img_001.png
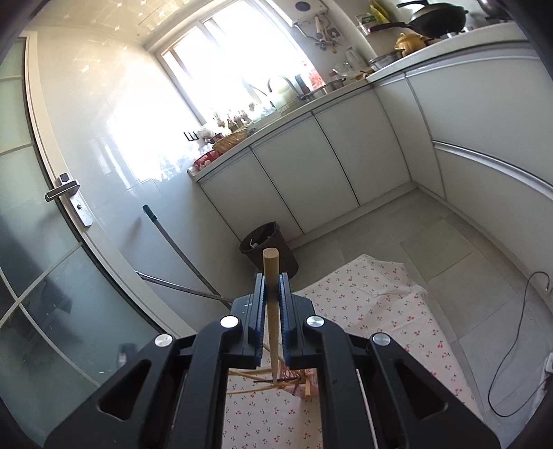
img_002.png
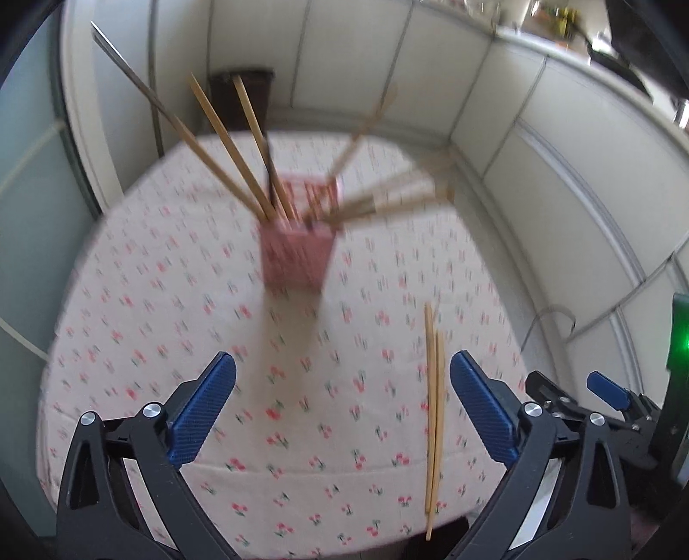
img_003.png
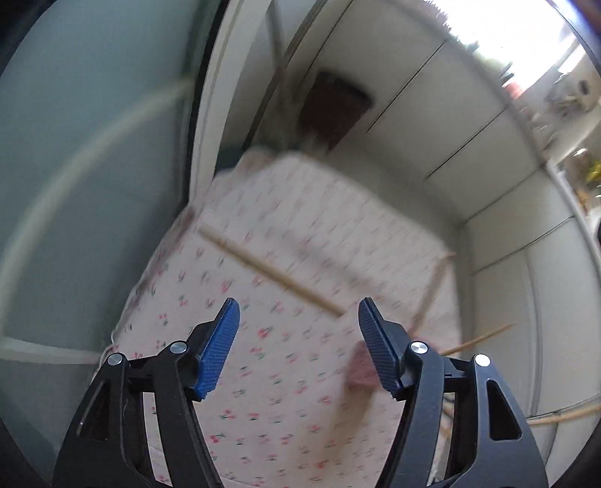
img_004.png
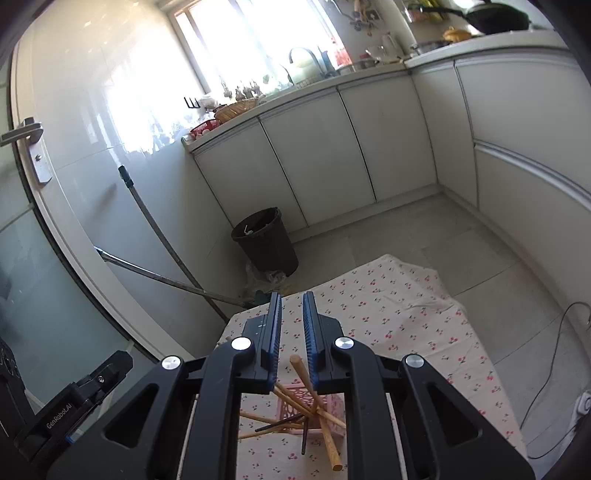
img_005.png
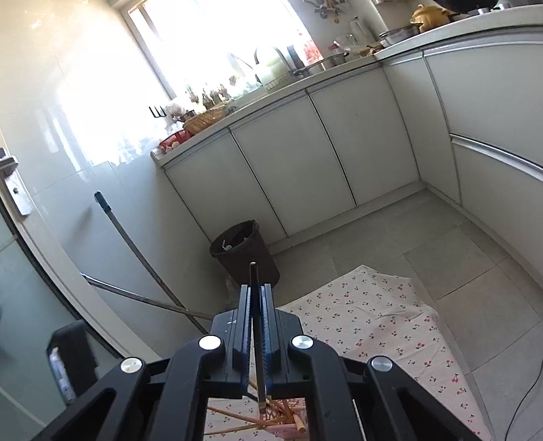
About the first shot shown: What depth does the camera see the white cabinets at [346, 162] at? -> 113.6 cm
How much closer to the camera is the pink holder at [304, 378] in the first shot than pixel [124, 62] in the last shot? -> 84.5 cm
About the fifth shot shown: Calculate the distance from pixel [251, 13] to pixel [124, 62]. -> 91.6 cm
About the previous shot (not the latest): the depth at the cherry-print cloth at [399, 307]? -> 41.4 cm
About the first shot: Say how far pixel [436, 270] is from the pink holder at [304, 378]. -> 70.7 cm
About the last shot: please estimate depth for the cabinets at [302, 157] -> 117.3 cm
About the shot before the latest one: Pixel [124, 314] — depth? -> 37.7 cm
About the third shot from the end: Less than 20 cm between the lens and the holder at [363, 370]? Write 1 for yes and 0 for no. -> 0
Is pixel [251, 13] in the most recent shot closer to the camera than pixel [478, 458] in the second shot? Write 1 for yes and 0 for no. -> 0
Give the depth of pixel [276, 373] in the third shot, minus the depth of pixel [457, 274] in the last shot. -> -45.2 cm
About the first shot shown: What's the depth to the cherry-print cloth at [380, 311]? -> 44.6 cm
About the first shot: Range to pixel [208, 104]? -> 160.8 cm
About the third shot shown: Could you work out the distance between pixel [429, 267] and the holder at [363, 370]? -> 32.3 cm
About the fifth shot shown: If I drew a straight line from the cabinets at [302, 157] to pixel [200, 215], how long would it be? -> 60.8 cm
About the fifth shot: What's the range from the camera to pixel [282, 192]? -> 125.2 cm
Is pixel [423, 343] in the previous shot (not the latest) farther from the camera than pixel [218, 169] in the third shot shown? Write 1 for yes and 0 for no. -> 0
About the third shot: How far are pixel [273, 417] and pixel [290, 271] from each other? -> 20.8 cm
